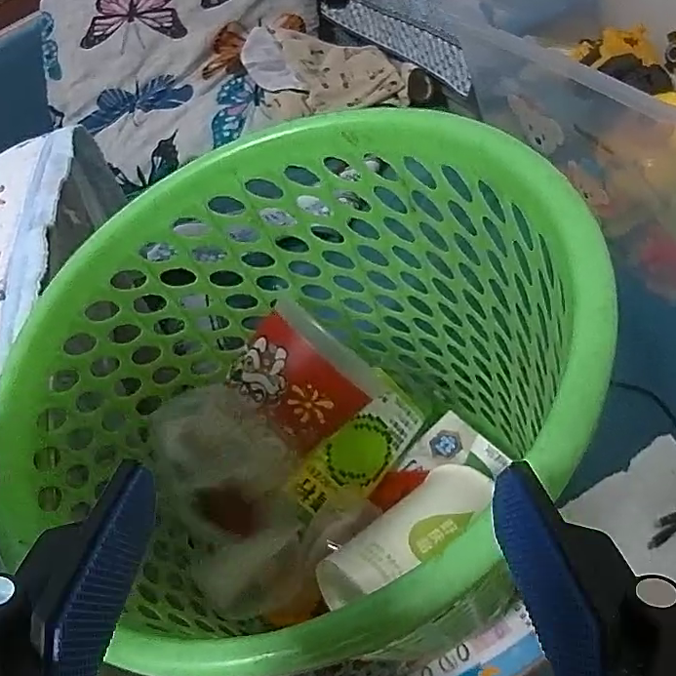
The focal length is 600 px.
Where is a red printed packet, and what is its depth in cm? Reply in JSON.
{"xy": [295, 370], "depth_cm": 30.9}
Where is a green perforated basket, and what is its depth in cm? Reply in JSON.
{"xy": [435, 243], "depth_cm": 31.8}
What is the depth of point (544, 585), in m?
0.088
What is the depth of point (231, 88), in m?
1.064
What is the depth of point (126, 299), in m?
0.323
